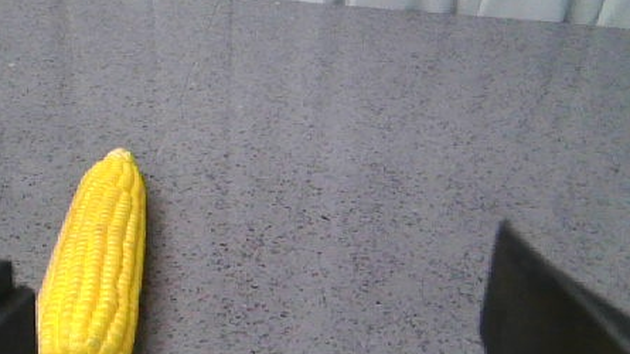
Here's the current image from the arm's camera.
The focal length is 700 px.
> Operator question: is the corn on the right of the gripper? (Y/N)
N
> Project the fingertip-to-corn vector onto the approach axis: how long is it?
196 mm
